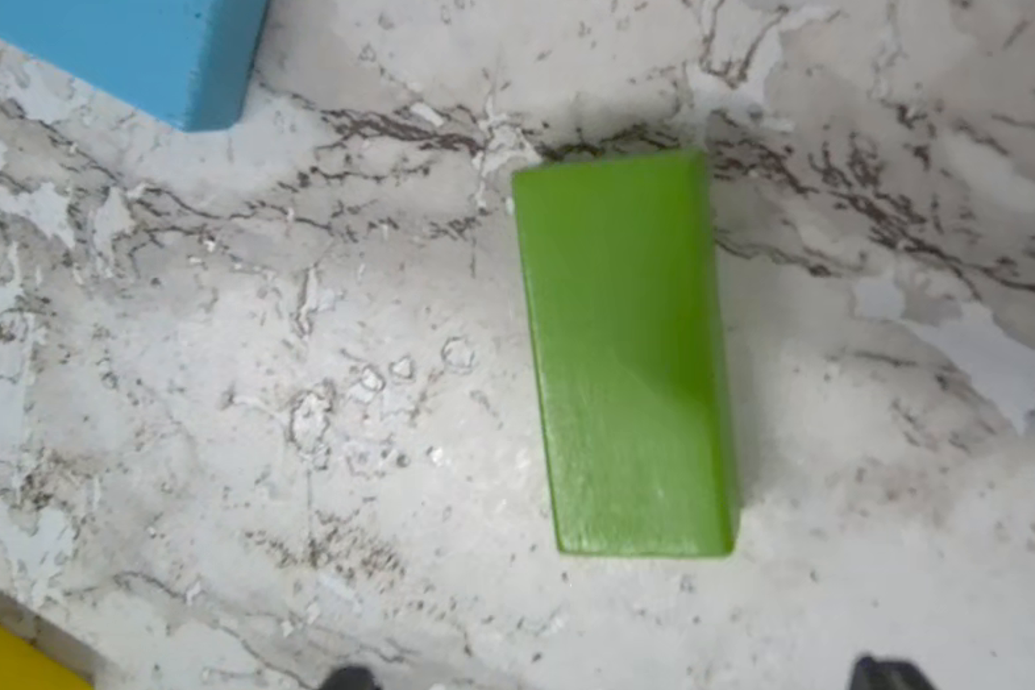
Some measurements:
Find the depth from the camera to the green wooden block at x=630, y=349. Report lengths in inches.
That's 5.4in.
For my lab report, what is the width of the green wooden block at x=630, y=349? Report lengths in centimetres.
Probably around 3.0cm.
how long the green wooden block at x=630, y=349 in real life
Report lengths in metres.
I'd say 0.060m.
